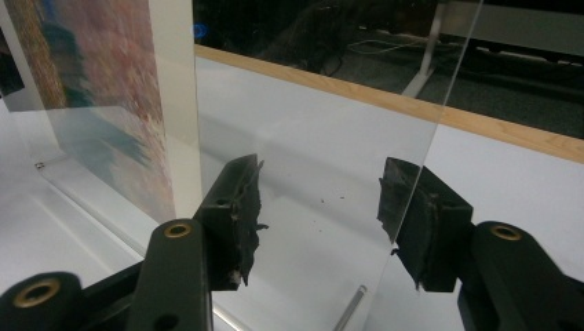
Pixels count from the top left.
Need depth of the surface at x=481, y=113 from the camera. [inches] Format: JSON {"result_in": 56.0}
I want to know how far the surface at x=519, y=117 is from the camera. [inches] Format: JSON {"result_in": 54.5}
If you measured straight from the surface at x=481, y=113 to the surface at x=391, y=283 with a ruler, what would you get? [inches] Format: JSON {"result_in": 59.0}
From the camera's point of view, which is nearer: the surface at x=508, y=141 or the surface at x=400, y=295? Format: JSON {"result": "surface at x=400, y=295"}
As seen in the photo, which lies farther from the camera: the surface at x=466, y=166 or the surface at x=437, y=193? Format: JSON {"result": "surface at x=466, y=166"}
Say how far the surface at x=400, y=295 is from the surface at x=519, y=117. [inches] Format: JSON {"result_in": 61.5}
Distance, the surface at x=437, y=193 to the surface at x=466, y=166? [inches] Format: JSON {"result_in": 10.3}
Work out how far the surface at x=391, y=283 is from the camera's viewpoint. [inches] Format: JSON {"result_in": 8.7}
